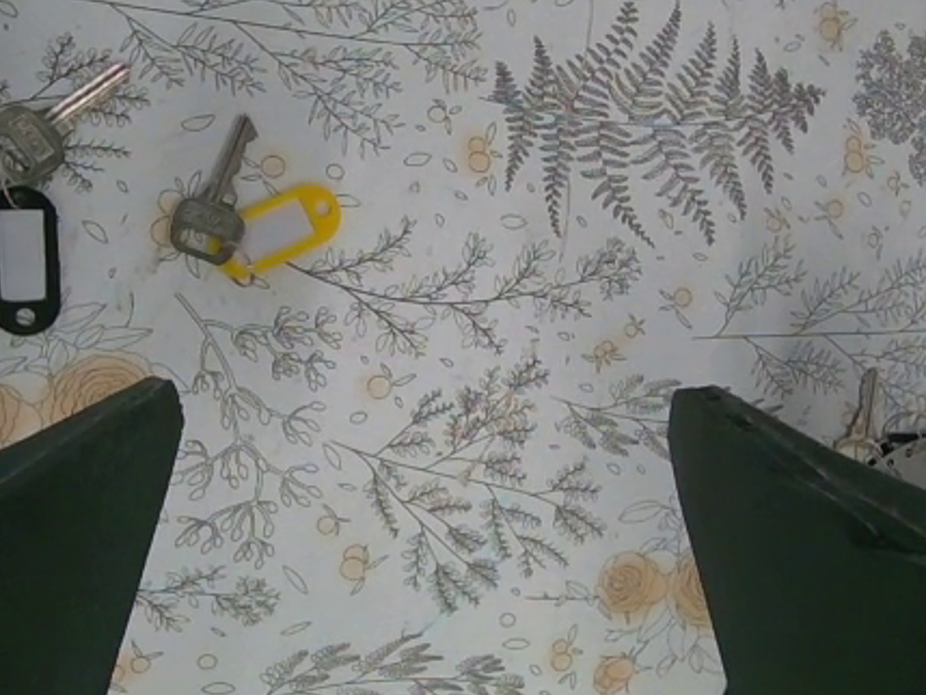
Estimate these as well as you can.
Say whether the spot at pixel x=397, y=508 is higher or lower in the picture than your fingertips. The spot at pixel x=397, y=508 is lower in the picture.
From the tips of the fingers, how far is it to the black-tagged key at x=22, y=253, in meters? Around 0.183 m to the black-tagged key at x=22, y=253.
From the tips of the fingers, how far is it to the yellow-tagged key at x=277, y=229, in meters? Around 0.164 m to the yellow-tagged key at x=277, y=229.
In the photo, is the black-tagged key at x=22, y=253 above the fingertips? Yes.
